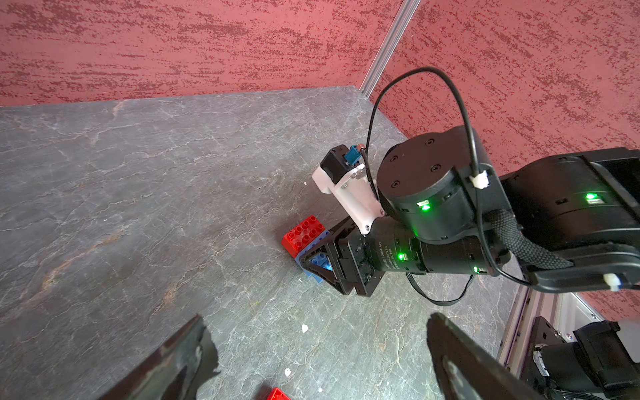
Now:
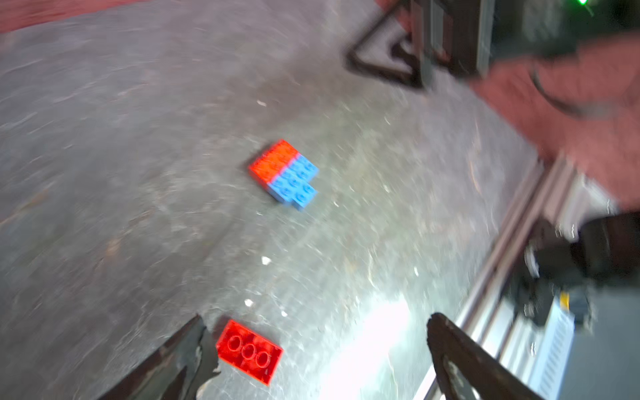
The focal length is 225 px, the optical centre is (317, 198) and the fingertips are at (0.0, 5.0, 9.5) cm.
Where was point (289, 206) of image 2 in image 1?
[325, 277]
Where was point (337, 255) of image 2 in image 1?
[368, 332]
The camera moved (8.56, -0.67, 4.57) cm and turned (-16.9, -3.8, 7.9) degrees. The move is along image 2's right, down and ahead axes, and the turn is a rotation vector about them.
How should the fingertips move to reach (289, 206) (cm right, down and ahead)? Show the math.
In image 1: (325, 277)
Lens distortion: small
With the camera's turn undone = (325, 277) rotated by (16.9, 3.8, -7.9) degrees = (345, 205)
Shift in x = 345 - 289 = 56 px
Pixels from centre = 345 - 317 = 28 px
Depth = (focal length * move right - pixels from centre * move ahead) / shift = (225 * 8.56 - 28 * 4.57) / 56 = (1926 - 127.96) / 56 = 1798.04 / 56 = 32.1 cm
Right of the camera = (x - centre x) * depth / focal length = (289 - 317) * 32.1 / 225 = -4.0 cm
Down from the camera = (y - centre y) * depth / focal length = (206 - 198) * 32.1 / 225 = 1.1 cm
Offset = (right, down, depth) - fingertips = (-4.0, 1.1, 32.1) - (0.0, 5.0, 9.5) = (-4.0, -3.9, 22.6) cm
Would the fingertips close on that exact spot? no
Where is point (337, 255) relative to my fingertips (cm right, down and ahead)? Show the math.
In image 1: (368, 332)
Lens distortion: small
With the camera's turn undone = (368, 332) rotated by (16.9, 3.8, -7.9) degrees = (389, 247)
Shift in x = 389 - 337 = 52 px
Pixels from centre = 389 - 317 = 72 px
Depth = (focal length * move right - pixels from centre * move ahead) / shift = (225 * 8.56 - 72 * 4.57) / 52 = (1926 - 329.04) / 52 = 1596.96 / 52 = 30.7 cm
Right of the camera: about 2.7 cm
Down from the camera: about 7.3 cm
Offset = (right, down, depth) - fingertips = (2.7, 7.3, 30.7) - (0.0, 5.0, 9.5) = (2.7, 2.3, 21.2) cm
Would the fingertips close on that exact spot? no
